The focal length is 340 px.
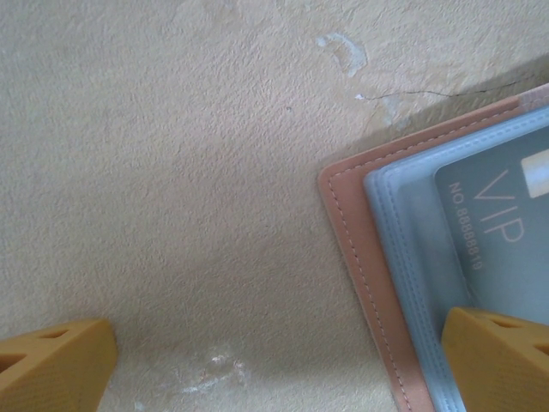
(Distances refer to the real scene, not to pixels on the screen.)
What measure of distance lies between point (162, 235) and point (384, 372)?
81mm

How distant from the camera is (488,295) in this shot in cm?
9.4

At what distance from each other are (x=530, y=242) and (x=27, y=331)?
144mm

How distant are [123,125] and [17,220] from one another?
0.038 metres

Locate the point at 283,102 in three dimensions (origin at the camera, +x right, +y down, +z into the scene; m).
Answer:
(0.003, -0.028, 0.094)

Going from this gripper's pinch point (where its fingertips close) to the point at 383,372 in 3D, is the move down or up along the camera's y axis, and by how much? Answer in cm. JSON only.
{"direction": "down", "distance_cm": 1.9}

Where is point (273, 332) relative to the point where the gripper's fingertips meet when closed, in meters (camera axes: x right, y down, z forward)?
(0.000, 0.004, 0.006)

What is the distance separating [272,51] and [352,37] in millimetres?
23

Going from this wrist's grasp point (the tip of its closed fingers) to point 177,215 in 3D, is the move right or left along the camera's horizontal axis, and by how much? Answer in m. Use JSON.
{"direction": "left", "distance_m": 0.027}

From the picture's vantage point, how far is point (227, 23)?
9.0 cm

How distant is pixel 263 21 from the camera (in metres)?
0.091

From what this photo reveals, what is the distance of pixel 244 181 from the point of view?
0.311 feet

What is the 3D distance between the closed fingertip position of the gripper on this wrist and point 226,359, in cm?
1.9

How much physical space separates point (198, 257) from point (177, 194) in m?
0.019

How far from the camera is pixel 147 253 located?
0.308 feet

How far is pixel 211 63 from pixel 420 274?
80 millimetres

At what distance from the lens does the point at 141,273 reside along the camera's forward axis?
0.094 m

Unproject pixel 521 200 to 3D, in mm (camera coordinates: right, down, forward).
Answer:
(69, -1, 91)

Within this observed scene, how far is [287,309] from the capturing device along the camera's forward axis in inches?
3.93

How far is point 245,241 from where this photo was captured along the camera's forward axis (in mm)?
96

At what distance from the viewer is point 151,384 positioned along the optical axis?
3.85 inches

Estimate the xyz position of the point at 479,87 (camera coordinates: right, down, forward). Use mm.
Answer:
(62, -35, 99)
